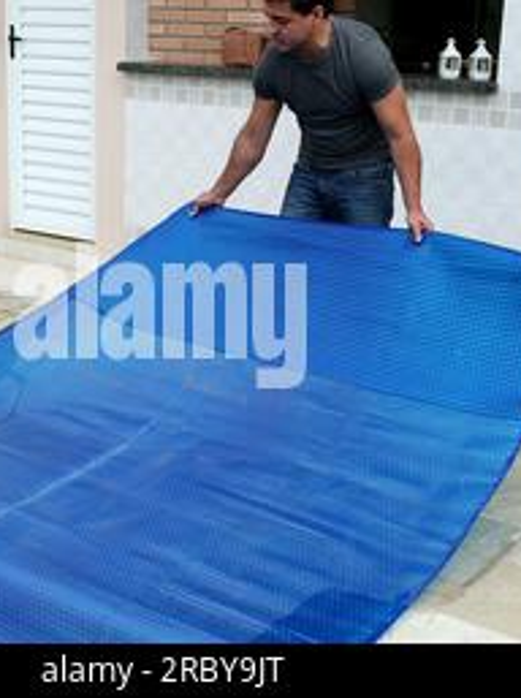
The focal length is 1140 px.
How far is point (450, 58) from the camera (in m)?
4.590
